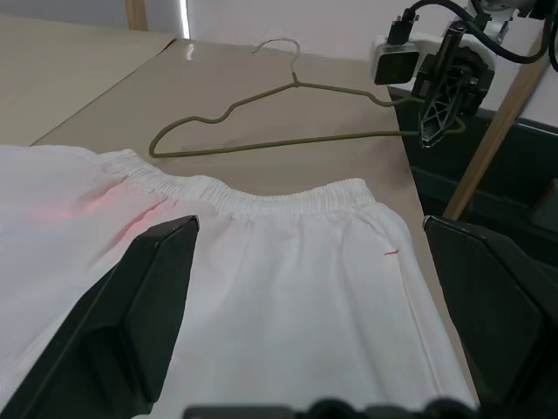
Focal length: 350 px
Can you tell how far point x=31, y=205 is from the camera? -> 270 mm
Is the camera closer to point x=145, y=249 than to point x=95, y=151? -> Yes
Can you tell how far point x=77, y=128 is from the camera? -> 393 mm
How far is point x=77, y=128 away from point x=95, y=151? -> 61 mm
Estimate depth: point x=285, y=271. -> 236 mm
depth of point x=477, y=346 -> 77 mm
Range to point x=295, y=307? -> 217 mm
